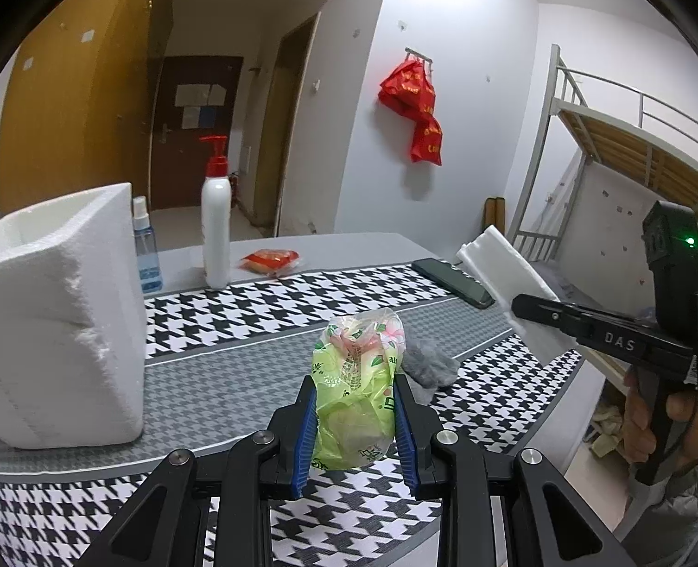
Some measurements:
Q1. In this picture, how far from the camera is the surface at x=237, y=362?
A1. Estimated at 0.255 meters.

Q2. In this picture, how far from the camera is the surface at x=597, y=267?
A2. Estimated at 1.536 meters.

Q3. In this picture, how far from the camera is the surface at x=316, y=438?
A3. Estimated at 0.097 meters.

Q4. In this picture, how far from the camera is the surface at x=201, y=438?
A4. Estimated at 0.175 meters.

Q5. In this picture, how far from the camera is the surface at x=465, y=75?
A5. Estimated at 1.373 meters.

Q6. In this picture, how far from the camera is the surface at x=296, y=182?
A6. Estimated at 1.863 meters.

